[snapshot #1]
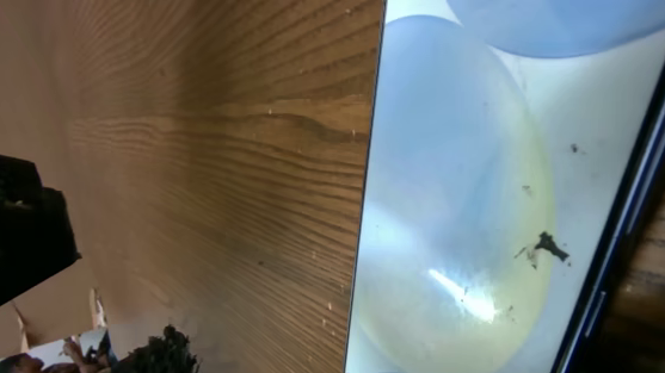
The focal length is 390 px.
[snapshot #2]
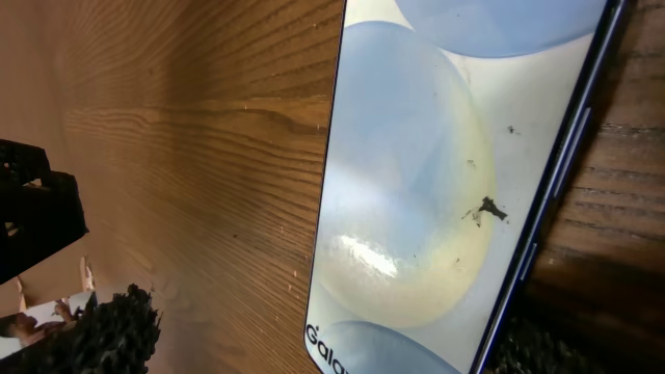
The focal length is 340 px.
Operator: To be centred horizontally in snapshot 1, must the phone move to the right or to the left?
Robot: left
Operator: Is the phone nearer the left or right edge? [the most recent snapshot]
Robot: right
